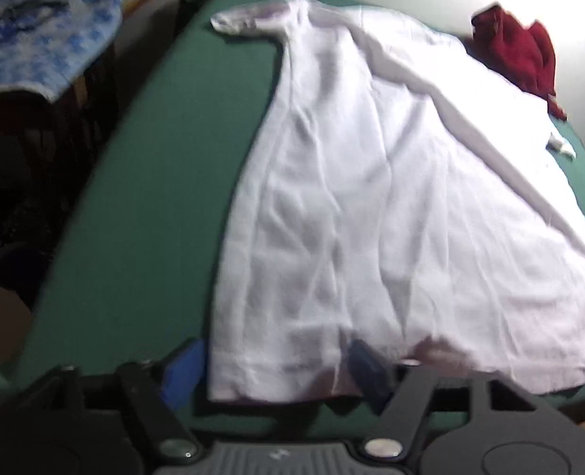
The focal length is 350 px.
Q1. Estimate how far from the lens point (417, 49) is.
1. 7.7 inches 2. 5.0 inches 3. 11.7 inches 4. 17.9 inches
A1. 4. 17.9 inches

Q2. Tell me if point (270, 282) is nearer to the camera than 15 inches.
1. No 2. Yes
A2. 2. Yes

Q3. Which sits further from the lens, point (28, 42) or point (388, 9)?
1. point (28, 42) 2. point (388, 9)
A3. 2. point (388, 9)

